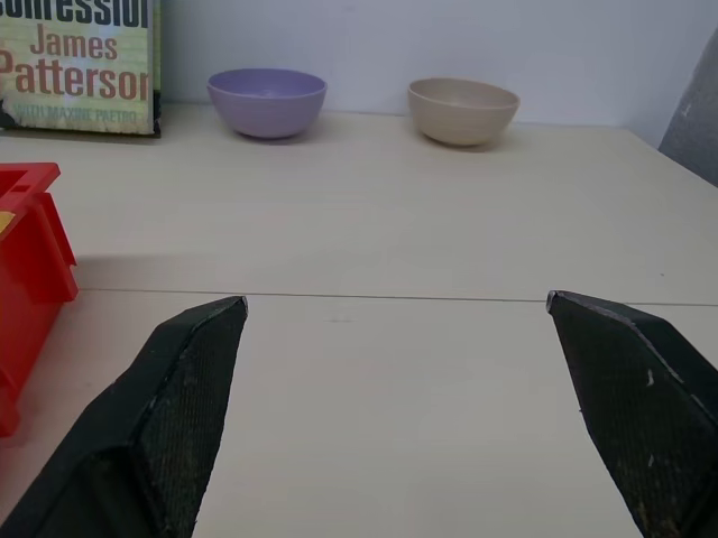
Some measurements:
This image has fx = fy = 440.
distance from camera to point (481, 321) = 0.290 m.
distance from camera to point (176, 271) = 0.301 m.
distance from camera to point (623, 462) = 0.075 m.
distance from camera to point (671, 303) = 0.325 m.
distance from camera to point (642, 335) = 0.072 m.
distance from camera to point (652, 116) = 0.687 m.
